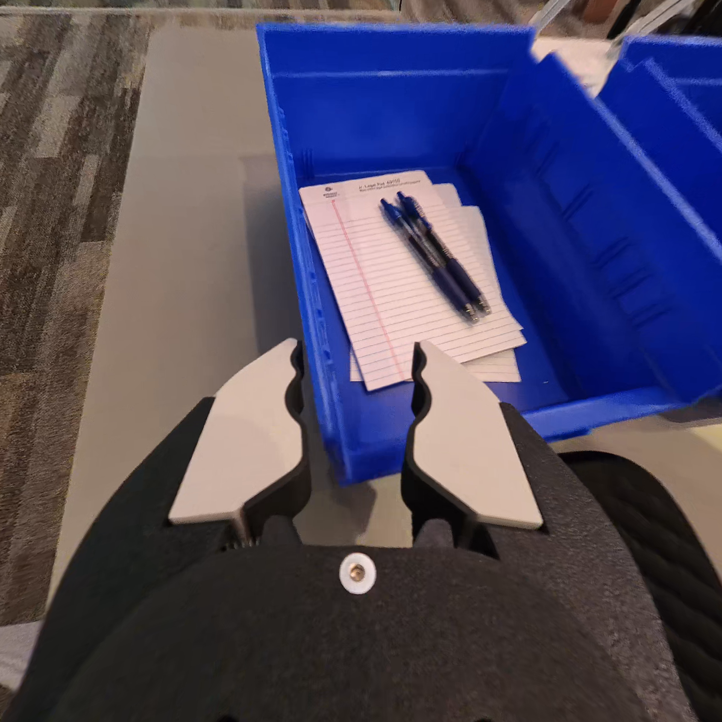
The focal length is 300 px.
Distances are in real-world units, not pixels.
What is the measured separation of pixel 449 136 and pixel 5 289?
1.47 metres

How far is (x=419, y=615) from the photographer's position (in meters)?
0.04

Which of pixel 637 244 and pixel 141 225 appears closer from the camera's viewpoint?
pixel 637 244

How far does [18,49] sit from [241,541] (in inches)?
111.95

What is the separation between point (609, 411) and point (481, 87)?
278 mm

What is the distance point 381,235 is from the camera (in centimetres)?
26.5

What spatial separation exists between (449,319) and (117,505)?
0.22 m

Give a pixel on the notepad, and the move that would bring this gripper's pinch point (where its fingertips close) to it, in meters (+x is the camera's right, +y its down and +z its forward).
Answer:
[402,273], offset (0.035, -0.065, 0.107)

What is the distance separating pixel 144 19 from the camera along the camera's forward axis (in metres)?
1.77

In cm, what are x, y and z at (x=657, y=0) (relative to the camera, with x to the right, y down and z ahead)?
(229.0, -279.0, 234.2)

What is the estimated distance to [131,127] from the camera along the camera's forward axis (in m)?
1.39

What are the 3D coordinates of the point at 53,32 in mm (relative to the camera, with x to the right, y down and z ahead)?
(-1685, -1803, 1661)

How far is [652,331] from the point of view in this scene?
0.597ft

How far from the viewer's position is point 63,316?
993 millimetres

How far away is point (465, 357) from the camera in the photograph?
8.83 inches

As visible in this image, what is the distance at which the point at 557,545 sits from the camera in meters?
0.06

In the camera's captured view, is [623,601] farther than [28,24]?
No

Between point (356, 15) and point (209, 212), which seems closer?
point (209, 212)

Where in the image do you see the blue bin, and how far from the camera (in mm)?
(390, 101), 254 mm
